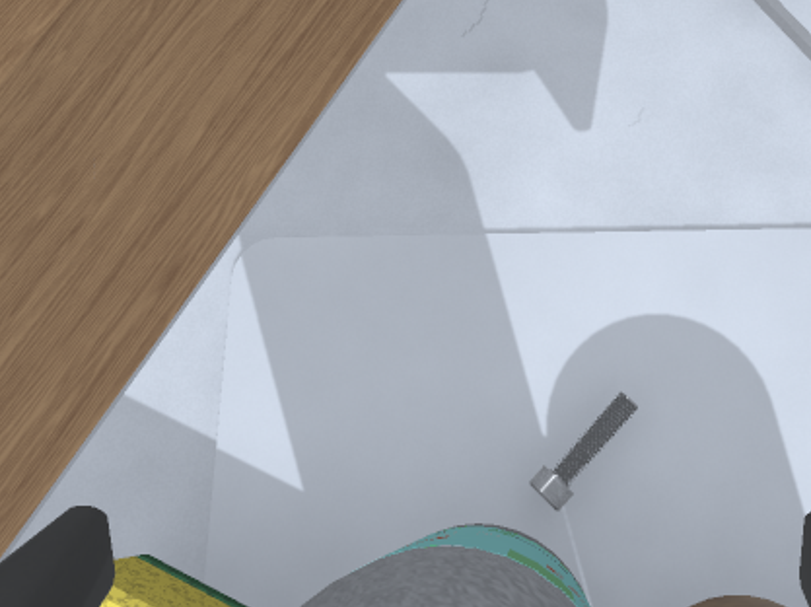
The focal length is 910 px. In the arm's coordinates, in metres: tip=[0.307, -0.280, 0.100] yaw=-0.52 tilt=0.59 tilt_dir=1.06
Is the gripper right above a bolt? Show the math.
Bolt: pixel (582, 452)
Where the gripper would land: (490, 519)
Gap right in the picture ≈ 0.021 m
Gap up in the picture ≈ 0.016 m
Picture right, in the arm's axes = (cos(yaw), sin(yaw)) = (cos(-0.52), sin(-0.52)) = (0.868, -0.497)
Picture up, in the arm's axes = (-sin(yaw), cos(yaw)) = (0.497, 0.868)
Move = gap right × picture right + gap up × picture up = 0.021 × (0.868, -0.497) + 0.016 × (0.497, 0.868) = (0.026, 0.003) m
New position = tip + move = (0.307, -0.280) + (0.026, 0.003) = (0.333, -0.277) m
Distance to move = √(0.026² + 0.003²) = 0.026 m
Lined up (within 0.02 m)? 0.026 ≥ 0.02, so no
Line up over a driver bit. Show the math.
Driver bit: pixel (778, 14)
Where the gripper would land: (490, 519)
Gap right in the picture ≈ 0.077 m
Gap up in the picture ≈ 0.131 m
Picture right, in the arm's axes = (cos(yaw), sin(yaw)) = (cos(-0.52), sin(-0.52)) = (0.868, -0.497)
Picture up, in the arm's axes = (-sin(yaw), cos(yaw)) = (0.497, 0.868)
Move = gap right × picture right + gap up × picture up = 0.077 × (0.868, -0.497) + 0.131 × (0.497, 0.868) = (0.132, 0.075) m
New position = tip + move = (0.307, -0.280) + (0.132, 0.075) = (0.439, -0.205) m
Distance to move = √(0.132² + 0.075²) = 0.152 m
Lined up to begin with (within 0.02 m)? 0.152 ≥ 0.02, so no
